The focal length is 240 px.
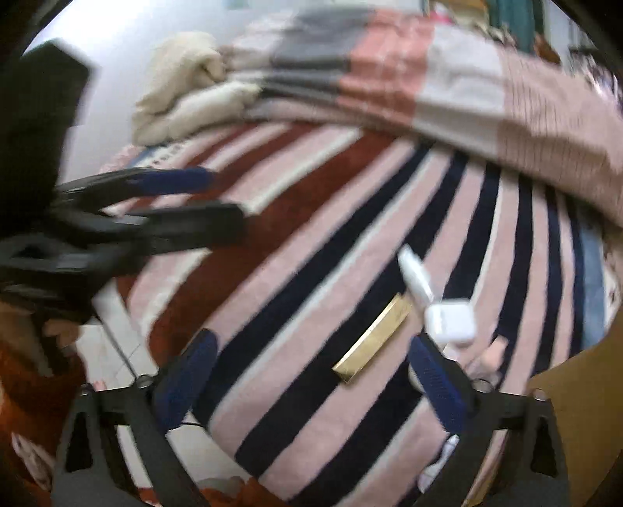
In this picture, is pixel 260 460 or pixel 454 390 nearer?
pixel 454 390

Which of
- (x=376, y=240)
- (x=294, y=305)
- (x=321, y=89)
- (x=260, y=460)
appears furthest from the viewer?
(x=321, y=89)

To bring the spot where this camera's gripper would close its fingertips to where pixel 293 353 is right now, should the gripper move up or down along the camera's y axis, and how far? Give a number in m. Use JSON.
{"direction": "down", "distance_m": 0.039}

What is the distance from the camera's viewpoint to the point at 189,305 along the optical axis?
9.12 inches

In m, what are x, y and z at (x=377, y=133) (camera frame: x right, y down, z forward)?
(0.128, -0.254, 0.397)

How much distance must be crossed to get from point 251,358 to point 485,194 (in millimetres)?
383

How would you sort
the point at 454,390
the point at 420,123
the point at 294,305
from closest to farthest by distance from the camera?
1. the point at 454,390
2. the point at 294,305
3. the point at 420,123

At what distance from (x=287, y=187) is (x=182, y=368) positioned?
0.285 meters

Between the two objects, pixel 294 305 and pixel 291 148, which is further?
pixel 291 148

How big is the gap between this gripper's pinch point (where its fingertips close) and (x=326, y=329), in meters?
0.080

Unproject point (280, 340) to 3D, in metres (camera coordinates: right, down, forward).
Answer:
(-0.027, 0.066, 0.204)

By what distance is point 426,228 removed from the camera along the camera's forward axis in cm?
25.5

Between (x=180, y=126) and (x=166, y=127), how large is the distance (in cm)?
5.0

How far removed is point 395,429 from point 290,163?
1.216ft

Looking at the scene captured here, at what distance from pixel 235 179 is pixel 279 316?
9.56 inches

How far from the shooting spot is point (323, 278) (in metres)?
0.234

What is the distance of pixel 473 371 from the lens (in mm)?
146

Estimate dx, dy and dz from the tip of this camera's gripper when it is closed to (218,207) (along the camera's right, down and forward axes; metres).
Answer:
(-0.036, -0.059, -0.044)

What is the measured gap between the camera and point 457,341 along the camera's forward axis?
0.551 ft

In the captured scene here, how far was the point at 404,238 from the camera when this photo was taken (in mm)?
250

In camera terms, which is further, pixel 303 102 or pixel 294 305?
pixel 303 102

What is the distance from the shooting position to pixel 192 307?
0.229 metres

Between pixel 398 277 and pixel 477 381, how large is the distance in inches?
4.93

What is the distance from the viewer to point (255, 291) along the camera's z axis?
23.4 cm

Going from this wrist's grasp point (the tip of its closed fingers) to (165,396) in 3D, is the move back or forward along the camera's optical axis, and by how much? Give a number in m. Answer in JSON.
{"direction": "back", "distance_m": 0.067}

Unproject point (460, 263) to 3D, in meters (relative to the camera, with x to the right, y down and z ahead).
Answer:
(0.162, -0.003, 0.224)

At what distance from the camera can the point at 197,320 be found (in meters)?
0.221
